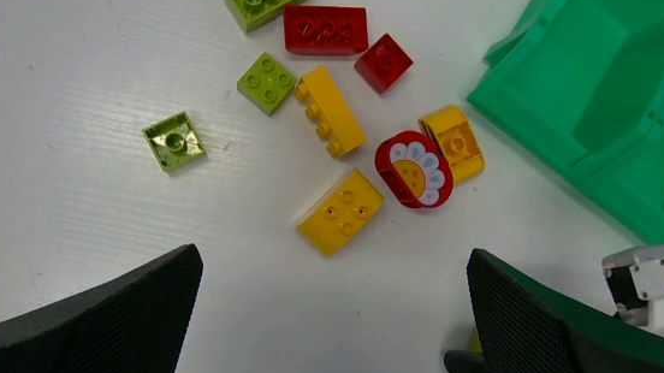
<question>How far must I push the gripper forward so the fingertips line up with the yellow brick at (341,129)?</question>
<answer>around 17.4 centimetres</answer>
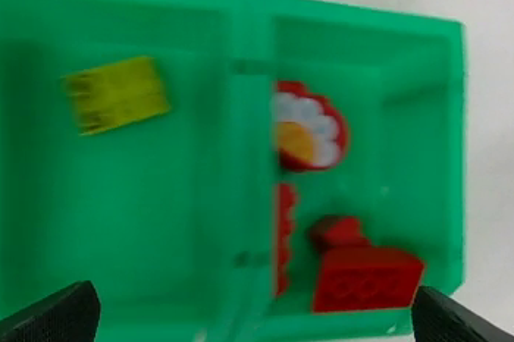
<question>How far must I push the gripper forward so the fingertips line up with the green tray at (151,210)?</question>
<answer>around 13.0 centimetres</answer>
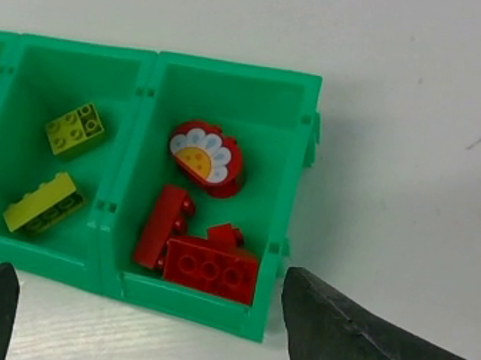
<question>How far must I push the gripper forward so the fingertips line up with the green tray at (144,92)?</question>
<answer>around 24.0 centimetres</answer>
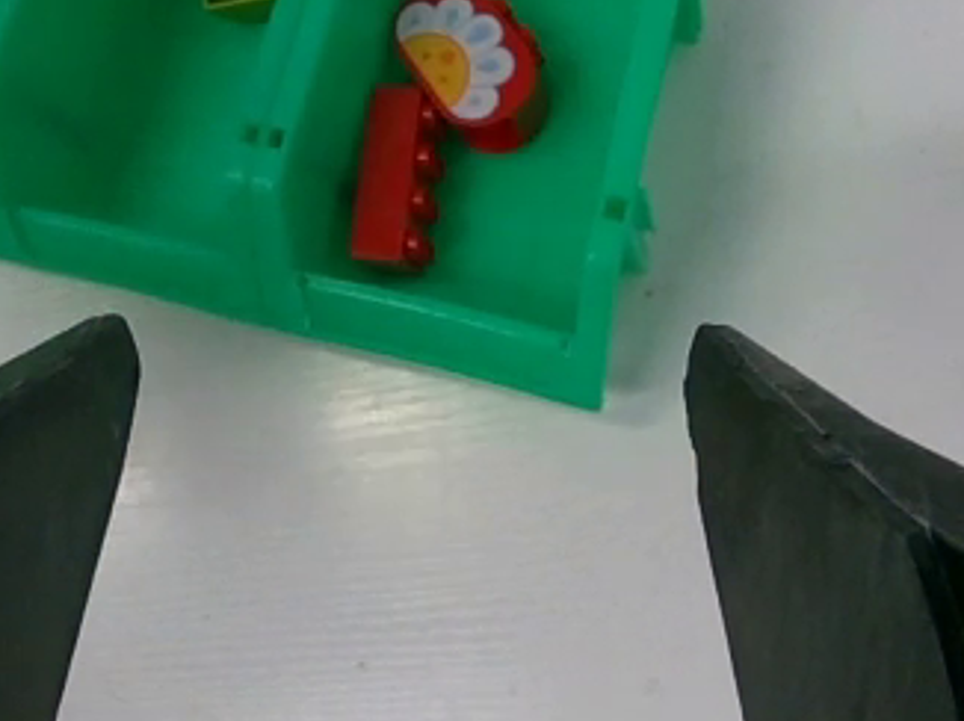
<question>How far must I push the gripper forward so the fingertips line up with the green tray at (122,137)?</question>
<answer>around 24.5 centimetres</answer>
